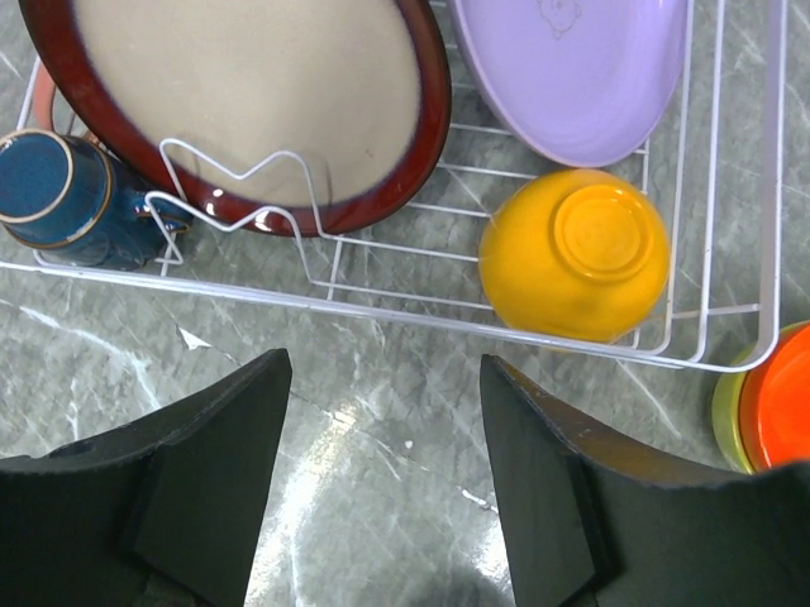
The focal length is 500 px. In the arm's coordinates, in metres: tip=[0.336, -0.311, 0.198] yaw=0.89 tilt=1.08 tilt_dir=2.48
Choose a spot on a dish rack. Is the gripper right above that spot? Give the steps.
Dish rack: pixel (389, 290)
Where the gripper would land: (405, 388)
Gap right in the picture ≈ -0.012 m
Gap up in the picture ≈ 0.066 m
Picture right, in the arm's axes = (cos(yaw), sin(yaw)) = (cos(0.89), sin(0.89)) = (0.629, 0.777)
Picture up, in the arm's axes = (-sin(yaw), cos(yaw)) = (-0.777, 0.629)
Move = gap right × picture right + gap up × picture up = -0.012 × (0.629, 0.777) + 0.066 × (-0.777, 0.629) = (-0.059, 0.032) m
New position = tip + move = (0.336, -0.311) + (-0.059, 0.032) = (0.277, -0.279) m
Distance to move = √((-0.059)² + 0.032²) = 0.067 m
Lined up (within 0.02 m)? 0.067 ≥ 0.02, so no
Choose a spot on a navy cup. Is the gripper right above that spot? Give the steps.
Navy cup: pixel (71, 202)
Where the gripper would land: (405, 388)
Gap right in the picture ≈ -0.162 m
Gap up in the picture ≈ 0.085 m
Picture right, in the arm's axes = (cos(yaw), sin(yaw)) = (cos(0.89), sin(0.89)) = (0.629, 0.777)
Picture up, in the arm's axes = (-sin(yaw), cos(yaw)) = (-0.777, 0.629)
Move = gap right × picture right + gap up × picture up = -0.162 × (0.629, 0.777) + 0.085 × (-0.777, 0.629) = (-0.168, -0.072) m
New position = tip + move = (0.336, -0.311) + (-0.168, -0.072) = (0.168, -0.383) m
Distance to move = √((-0.168)² + (-0.072)²) = 0.183 m
Lined up (within 0.02 m)? 0.183 ≥ 0.02, so no
